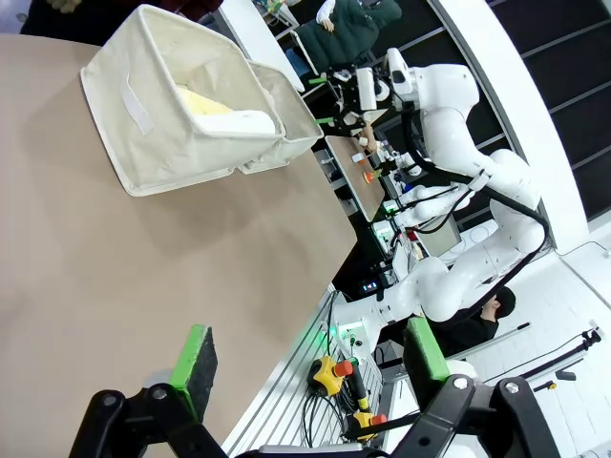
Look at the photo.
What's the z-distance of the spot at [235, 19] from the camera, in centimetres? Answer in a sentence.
The distance between the lens and the spot at [235, 19] is 116.3 centimetres.
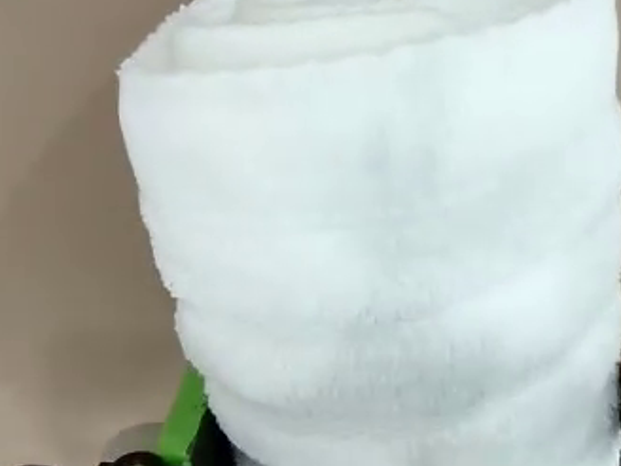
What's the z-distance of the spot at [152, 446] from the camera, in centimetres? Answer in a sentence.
The distance between the lens and the spot at [152, 446] is 11.0 centimetres.
